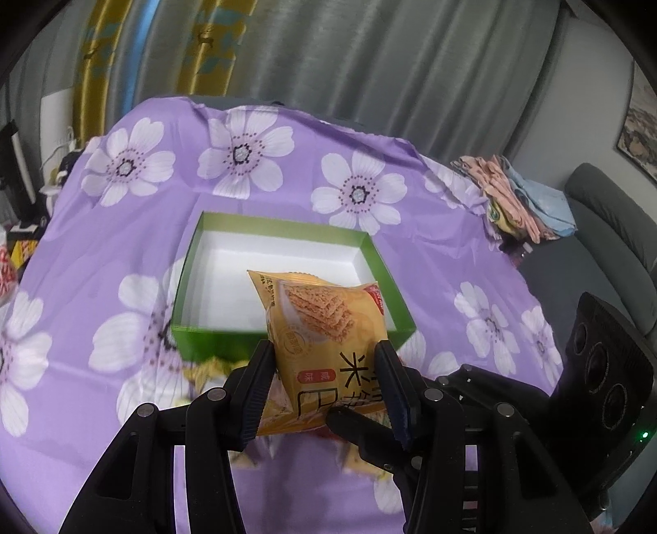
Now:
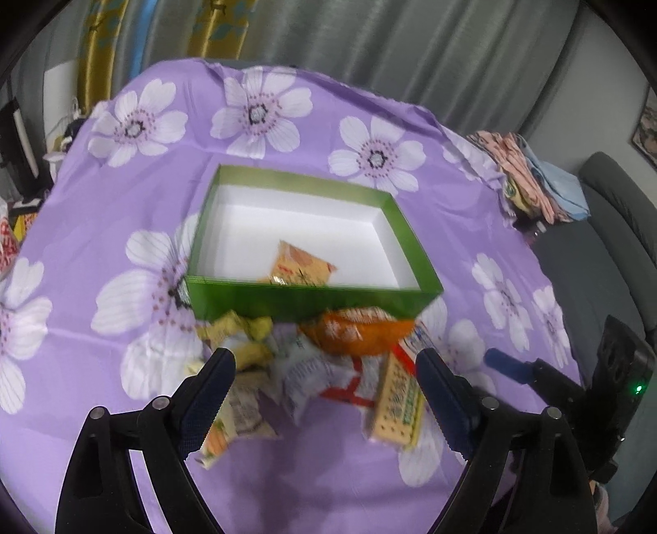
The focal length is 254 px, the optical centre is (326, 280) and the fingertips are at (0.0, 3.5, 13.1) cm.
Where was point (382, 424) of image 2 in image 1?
[355, 457]
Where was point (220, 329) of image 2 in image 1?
[203, 372]
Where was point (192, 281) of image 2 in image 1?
[177, 329]
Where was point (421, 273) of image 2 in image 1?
[396, 313]
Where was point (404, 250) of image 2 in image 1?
[381, 289]
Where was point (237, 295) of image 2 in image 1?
[218, 340]
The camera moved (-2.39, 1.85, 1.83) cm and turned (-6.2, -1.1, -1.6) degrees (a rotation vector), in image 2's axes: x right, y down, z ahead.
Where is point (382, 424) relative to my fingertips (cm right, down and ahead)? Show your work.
Match in image 1: (355, 457)
Lens distortion: too large to triangulate
Depth by eye ≈ 20.4 cm
Right of the camera ≈ 5.2 cm
Down from the camera ≈ 13.4 cm
From the fingertips = (right, down, depth) - fingertips = (5.2, 13.4, 20.4) - (0.0, 3.5, 13.1) = (5.2, 9.9, 7.3) cm
Between the fingers? no
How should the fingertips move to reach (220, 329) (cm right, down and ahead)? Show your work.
Match in image 1: (203, 372)
Lens distortion: too large to triangulate
Depth by eye ≈ 19.1 cm
Right of the camera ≈ -8.6 cm
Down from the camera ≈ 4.0 cm
From the fingertips = (right, down, depth) - fingertips = (-8.6, 4.0, 19.1) - (0.0, 3.5, 13.1) = (-8.6, 0.5, 6.0) cm
Between the fingers? no
